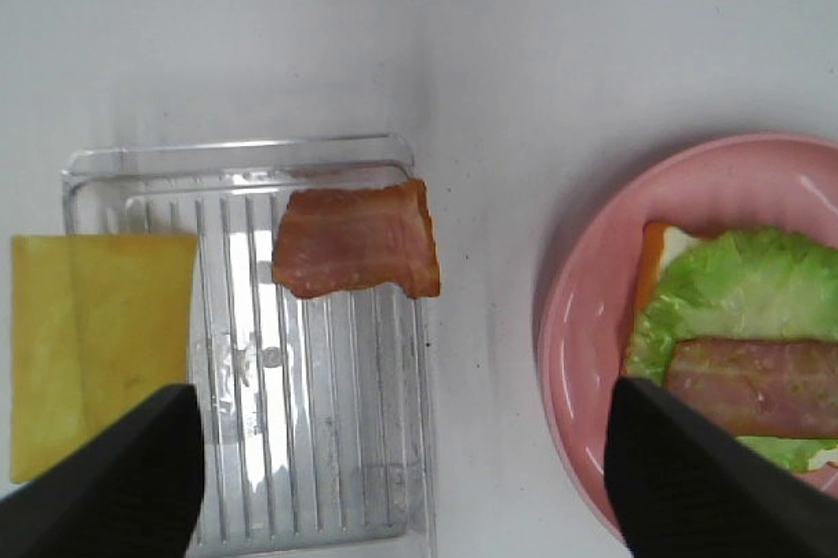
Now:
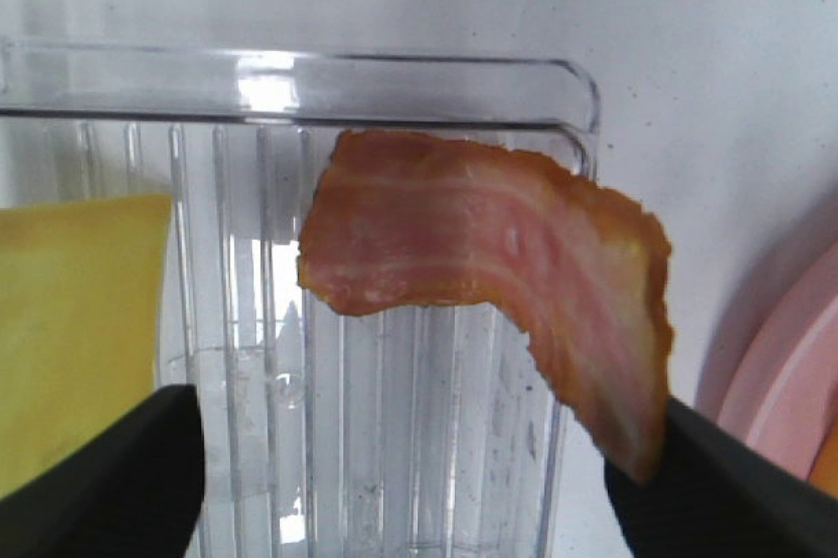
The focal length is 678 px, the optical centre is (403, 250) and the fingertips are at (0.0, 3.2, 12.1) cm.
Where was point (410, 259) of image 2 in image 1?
[338, 262]
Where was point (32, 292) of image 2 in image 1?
[122, 283]
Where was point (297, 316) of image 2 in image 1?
[274, 308]
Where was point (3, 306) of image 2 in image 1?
[110, 284]
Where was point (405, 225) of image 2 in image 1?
[333, 242]
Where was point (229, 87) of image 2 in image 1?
[226, 167]
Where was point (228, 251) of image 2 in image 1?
[230, 270]
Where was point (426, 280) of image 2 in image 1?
[349, 274]
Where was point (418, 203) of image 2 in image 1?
[339, 228]
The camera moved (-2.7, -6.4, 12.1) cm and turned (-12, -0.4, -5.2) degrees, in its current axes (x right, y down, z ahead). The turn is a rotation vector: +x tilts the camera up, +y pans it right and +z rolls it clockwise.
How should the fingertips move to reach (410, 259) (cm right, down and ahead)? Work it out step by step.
Same point in image 1: (338, 262)
Lens distortion: small
Without the rotation = (338, 262) rotated by (12, 0.4, 5.2) degrees = (347, 113)
Shift in y = 113 - 259 = -146 px
Pixels from centre = 113 - 250 = -137 px
Depth = (focal length * move down - pixels from centre * move ahead) / shift = (678 * (-6.4) - (-137) * 12.1) / (-146) = (-4339.2 - (-1657.7)) / (-146) = -2681.5 / (-146) = 18.4 cm
Right of the camera = (x - centre x) * depth / focal length = (410 - 403) * 18.4 / 678 = 0.2 cm
Down from the camera = (y - centre y) * depth / focal length = (259 - 250) * 18.4 / 678 = 0.2 cm
From the fingertips = (right, down, depth) - fingertips = (0.2, 0.2, 18.4) - (0.0, 3.2, 12.1) = (0.2, -3.0, 6.3) cm
Would the fingertips close on that exact spot? no
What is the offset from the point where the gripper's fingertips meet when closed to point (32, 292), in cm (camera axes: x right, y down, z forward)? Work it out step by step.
Same point in image 1: (122, 283)
Lens distortion: small
Without the rotation = (122, 283) rotated by (12, 0.4, 5.2) degrees = (128, 114)
Shift in y = 114 - 292 = -178 px
Pixels from centre = 114 - 250 = -136 px
Depth = (focal length * move down - pixels from centre * move ahead) / shift = (678 * (-6.4) - (-136) * 12.1) / (-178) = (-4339.2 - (-1645.6)) / (-178) = -2693.6 / (-178) = 15.1 cm
Right of the camera = (x - centre x) * depth / focal length = (32 - 403) * 15.1 / 678 = -8.3 cm
Down from the camera = (y - centre y) * depth / focal length = (292 - 250) * 15.1 / 678 = 0.9 cm
From the fingertips = (right, down, depth) - fingertips = (-8.3, 0.9, 15.1) - (0.0, 3.2, 12.1) = (-8.3, -2.3, 3.0) cm
Would the fingertips close on that exact spot? no
